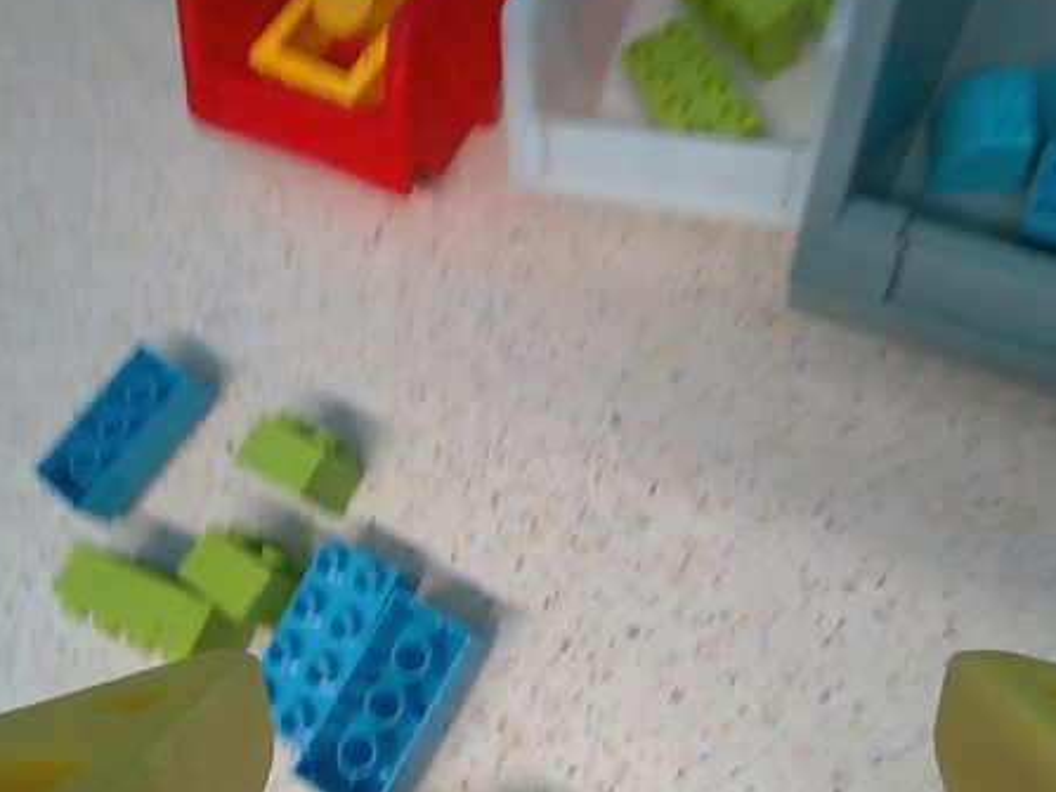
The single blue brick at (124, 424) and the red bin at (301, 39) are eighteen centimetres apart.
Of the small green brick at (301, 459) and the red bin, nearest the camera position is the small green brick.
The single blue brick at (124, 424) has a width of four centimetres.
